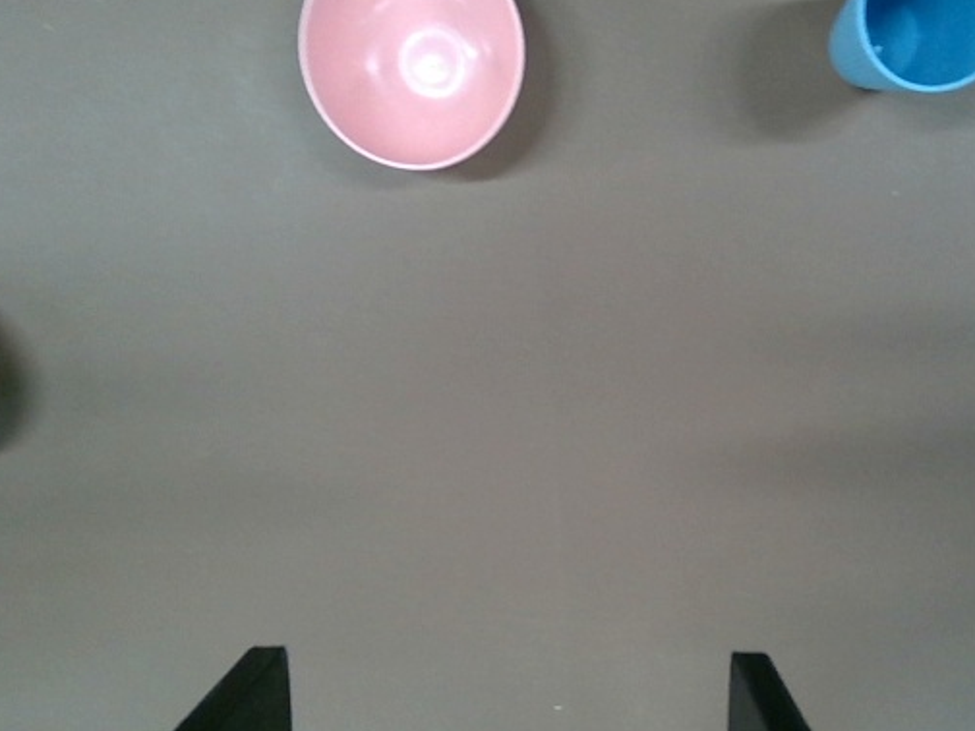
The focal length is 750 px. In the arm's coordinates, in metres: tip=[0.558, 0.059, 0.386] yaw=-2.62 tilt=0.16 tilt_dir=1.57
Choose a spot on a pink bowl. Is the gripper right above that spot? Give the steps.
Pink bowl: at (413, 45)
Where the gripper would land: (587, 344)
Error right in the image ≈ -0.112 m
Error up in the image ≈ 0.200 m
Image right, in the arm's axes = (cos(yaw), sin(yaw)) = (cos(-2.62), sin(-2.62)) = (-0.867, -0.498)
Image up, in the arm's axes = (-sin(yaw), cos(yaw)) = (0.498, -0.867)
Move = error right × image right + error up × image up = -0.112 × (-0.867, -0.498) + 0.200 × (0.498, -0.867) = (0.197, -0.118) m
Target = tip + move = (0.558, 0.059) + (0.197, -0.118) = (0.755, -0.059) m
Length of the move = √(0.197² + (-0.118)²) = 0.230 m
Lined up (within 0.02 m)? 0.230 ≥ 0.02, so no
